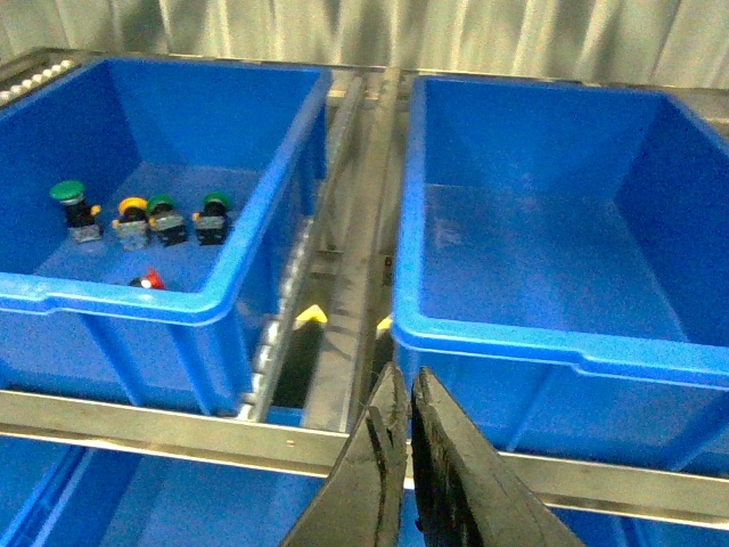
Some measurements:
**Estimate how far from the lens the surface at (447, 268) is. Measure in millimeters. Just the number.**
613

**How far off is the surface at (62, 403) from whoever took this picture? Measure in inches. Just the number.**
16.5

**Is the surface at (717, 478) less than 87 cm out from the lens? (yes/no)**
Yes

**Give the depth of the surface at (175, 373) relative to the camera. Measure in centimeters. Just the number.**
38.1

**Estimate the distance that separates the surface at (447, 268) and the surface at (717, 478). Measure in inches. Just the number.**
13.7

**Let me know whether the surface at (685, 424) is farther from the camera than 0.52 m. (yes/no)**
No

